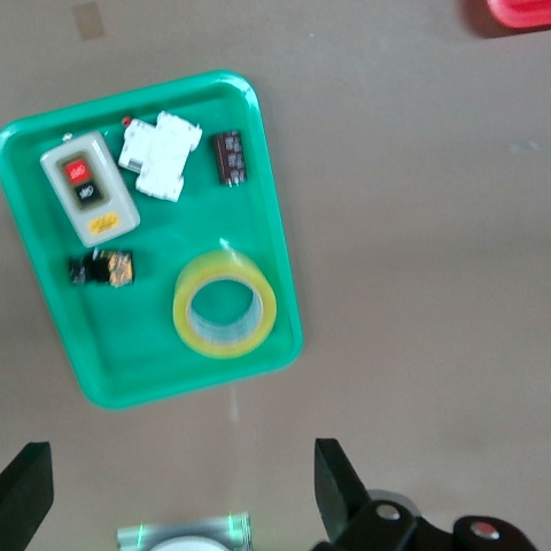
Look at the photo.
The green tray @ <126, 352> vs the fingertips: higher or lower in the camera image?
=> Higher
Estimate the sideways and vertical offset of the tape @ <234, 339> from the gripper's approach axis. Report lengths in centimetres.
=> 3.3 centimetres right, 3.3 centimetres down
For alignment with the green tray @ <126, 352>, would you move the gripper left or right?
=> Left
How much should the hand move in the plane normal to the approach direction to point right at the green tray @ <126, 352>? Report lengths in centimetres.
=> 9.5 centimetres left, 5.8 centimetres down
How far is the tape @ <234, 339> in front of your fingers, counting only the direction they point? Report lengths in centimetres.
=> 33.4 centimetres
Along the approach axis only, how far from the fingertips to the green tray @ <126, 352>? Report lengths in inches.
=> 14.5 inches
